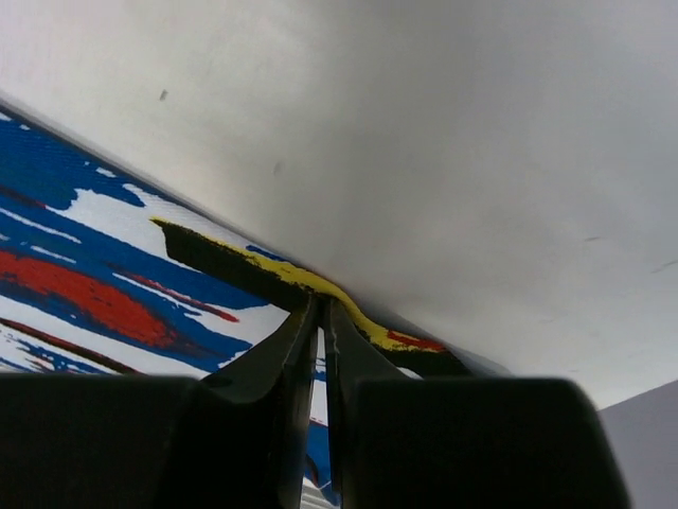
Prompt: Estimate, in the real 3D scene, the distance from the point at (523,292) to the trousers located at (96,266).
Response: 14.6 centimeters

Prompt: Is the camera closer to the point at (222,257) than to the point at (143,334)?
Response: yes

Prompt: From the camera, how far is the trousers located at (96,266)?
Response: 14.6 centimeters

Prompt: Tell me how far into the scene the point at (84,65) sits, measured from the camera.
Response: 10.0 centimeters

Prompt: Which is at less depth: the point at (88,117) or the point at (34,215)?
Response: the point at (88,117)

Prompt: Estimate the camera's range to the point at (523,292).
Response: 13.2 centimeters

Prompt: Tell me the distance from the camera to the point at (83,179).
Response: 12.0 centimeters

